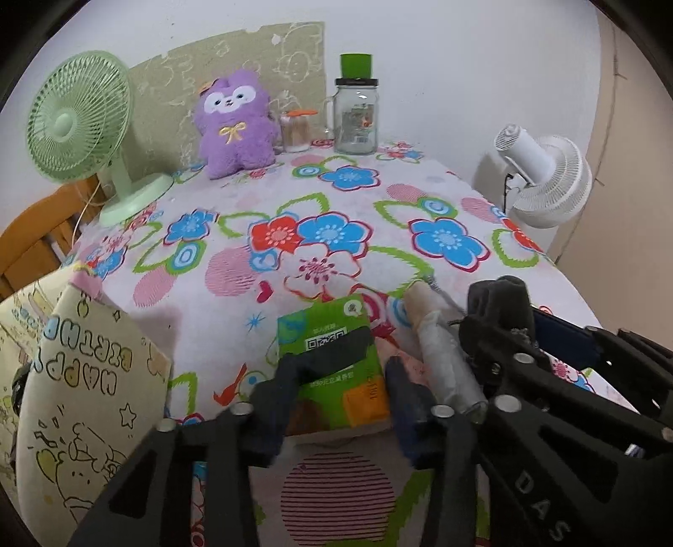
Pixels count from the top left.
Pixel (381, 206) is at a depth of 27.6 centimetres.
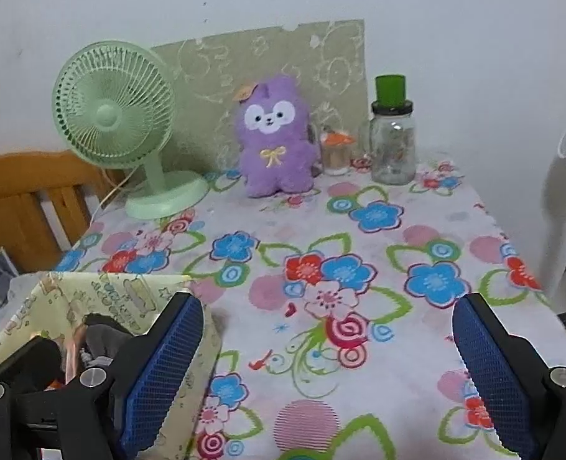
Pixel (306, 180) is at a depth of 67.6 centimetres.
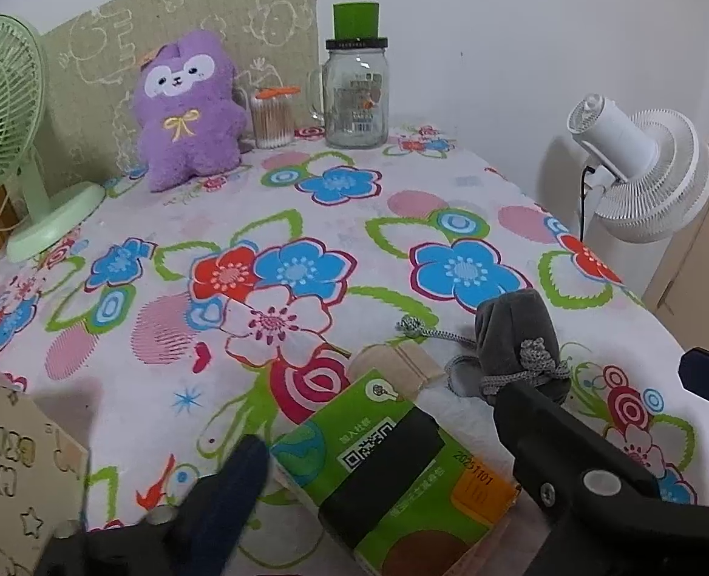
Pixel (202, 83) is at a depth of 37.6 centimetres.
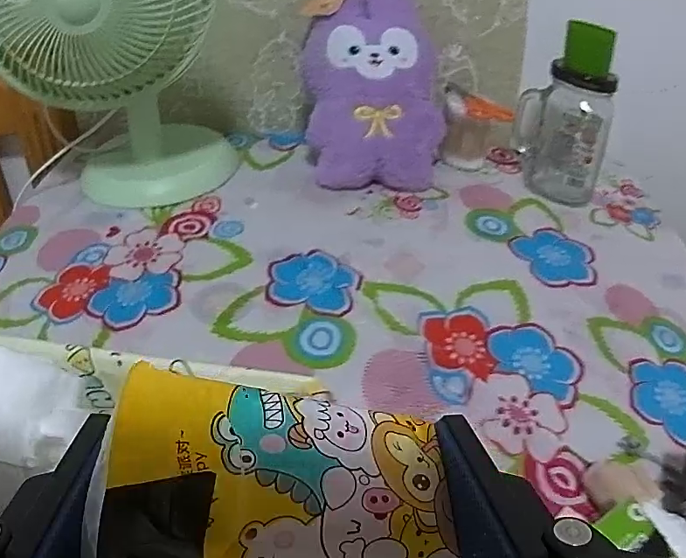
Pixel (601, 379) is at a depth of 34.6 centimetres.
